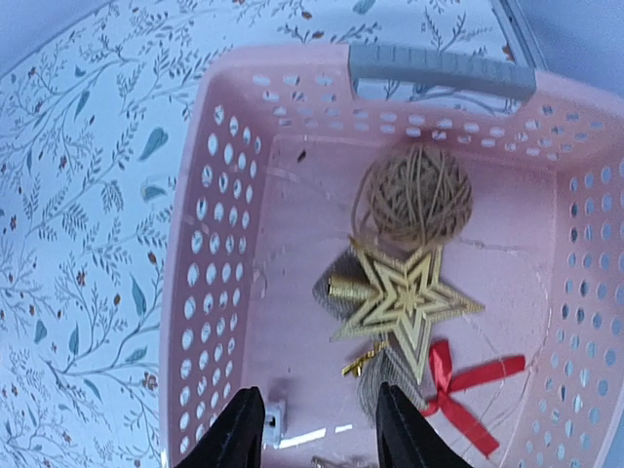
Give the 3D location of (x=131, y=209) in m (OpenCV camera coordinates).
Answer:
(-0.140, -0.018, 0.229)

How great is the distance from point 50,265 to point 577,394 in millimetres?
409

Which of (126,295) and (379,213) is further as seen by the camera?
(126,295)

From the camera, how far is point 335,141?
0.200 meters

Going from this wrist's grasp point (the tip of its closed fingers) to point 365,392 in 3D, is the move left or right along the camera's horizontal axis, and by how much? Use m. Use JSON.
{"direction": "right", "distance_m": 0.030}

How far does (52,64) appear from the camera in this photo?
0.271 metres

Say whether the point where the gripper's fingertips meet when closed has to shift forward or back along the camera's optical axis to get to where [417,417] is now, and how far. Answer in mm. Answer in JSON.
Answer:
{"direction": "back", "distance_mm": 22}

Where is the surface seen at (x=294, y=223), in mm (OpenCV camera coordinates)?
(-11, -5, 205)

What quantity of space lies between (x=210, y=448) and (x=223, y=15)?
0.289 metres

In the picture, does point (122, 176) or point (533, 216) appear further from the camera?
point (122, 176)

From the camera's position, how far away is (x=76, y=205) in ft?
0.792

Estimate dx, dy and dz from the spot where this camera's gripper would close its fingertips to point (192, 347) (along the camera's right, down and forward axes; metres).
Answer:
(-0.058, 0.002, 0.049)

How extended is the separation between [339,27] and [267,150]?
0.359 feet

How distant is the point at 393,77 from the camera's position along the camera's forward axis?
124 mm

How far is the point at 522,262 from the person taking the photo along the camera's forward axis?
0.578ft

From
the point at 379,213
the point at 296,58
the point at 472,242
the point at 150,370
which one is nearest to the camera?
the point at 296,58

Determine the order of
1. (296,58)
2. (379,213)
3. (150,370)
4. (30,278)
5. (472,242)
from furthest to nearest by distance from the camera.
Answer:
(30,278) > (150,370) > (472,242) > (379,213) > (296,58)

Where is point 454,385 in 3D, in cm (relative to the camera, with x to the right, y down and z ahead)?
(8.7, 9.5, 17.7)

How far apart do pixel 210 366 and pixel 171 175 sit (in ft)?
0.452

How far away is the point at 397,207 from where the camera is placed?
0.149 metres

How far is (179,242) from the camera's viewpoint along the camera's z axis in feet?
0.421

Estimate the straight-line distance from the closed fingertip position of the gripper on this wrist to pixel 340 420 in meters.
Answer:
0.120

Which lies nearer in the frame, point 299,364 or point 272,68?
point 272,68

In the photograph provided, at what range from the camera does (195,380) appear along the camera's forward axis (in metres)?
0.145

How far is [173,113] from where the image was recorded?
22.9cm

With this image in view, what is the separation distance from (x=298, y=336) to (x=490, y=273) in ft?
0.407

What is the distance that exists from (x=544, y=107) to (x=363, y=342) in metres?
0.161
